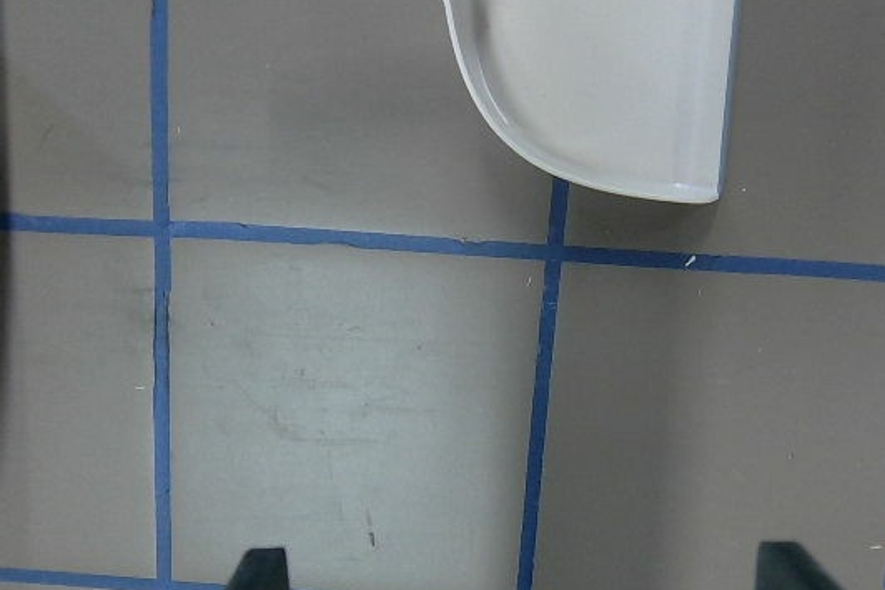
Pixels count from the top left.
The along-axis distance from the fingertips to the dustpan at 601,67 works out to 32.3 cm.
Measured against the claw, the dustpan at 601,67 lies right.
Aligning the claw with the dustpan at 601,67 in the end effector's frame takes 5.9 cm right and 14.5 cm up.
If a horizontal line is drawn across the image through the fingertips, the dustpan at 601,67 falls above it.
